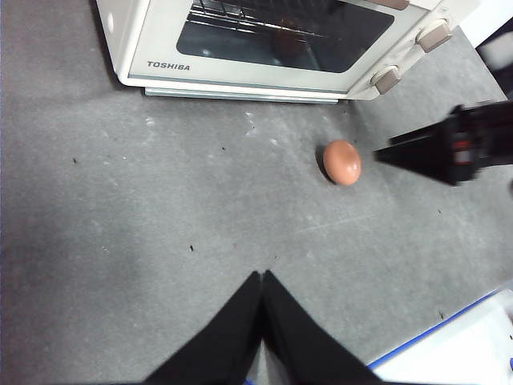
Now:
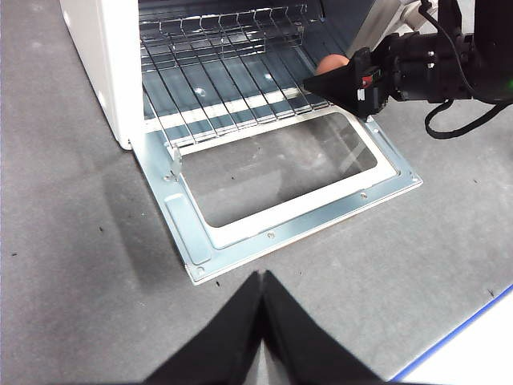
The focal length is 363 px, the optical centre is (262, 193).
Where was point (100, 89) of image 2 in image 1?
[112, 10]
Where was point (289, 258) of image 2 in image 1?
[267, 240]
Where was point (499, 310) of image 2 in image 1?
[446, 332]
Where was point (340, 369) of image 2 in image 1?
on the gripper
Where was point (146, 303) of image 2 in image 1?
[111, 251]
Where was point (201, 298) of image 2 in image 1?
[172, 259]
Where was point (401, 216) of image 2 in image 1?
[374, 226]
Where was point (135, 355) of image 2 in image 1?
[88, 304]
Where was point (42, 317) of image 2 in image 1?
out of view
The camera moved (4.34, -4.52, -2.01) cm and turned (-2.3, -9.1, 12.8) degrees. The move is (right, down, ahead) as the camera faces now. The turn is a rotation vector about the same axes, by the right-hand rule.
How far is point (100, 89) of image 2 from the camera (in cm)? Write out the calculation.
Same point in image 1: (112, 10)
Lens distortion: small
Corrected for the turn = (112, 10) rotated by (2.3, 9.1, -12.8) degrees = (137, 33)
Shift in y = 33 - 89 = -56 px
Pixels from centre = 33 - 193 = -160 px
Depth = (focal length · move down - pixels from centre · move ahead) / shift = (363 · (-4.52) - (-160) · (-2.01)) / (-56) = (-1640.76 - 321.6) / (-56) = -1962.36 / (-56) = 35.0 cm
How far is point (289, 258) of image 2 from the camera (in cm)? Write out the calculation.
Same point in image 1: (267, 240)
Lens distortion: small
Corrected for the turn = (267, 240) rotated by (2.3, 9.1, -12.8) degrees = (334, 217)
Shift in x = 334 - 289 = 45 px
Pixels from centre = 334 - 262 = 72 px
Depth = (focal length · move right - pixels from centre · move ahead) / shift = (363 · 4.34 - 72 · (-2.01)) / 45 = (1575.42 - (-144.72)) / 45 = 1720.14 / 45 = 38.2 cm
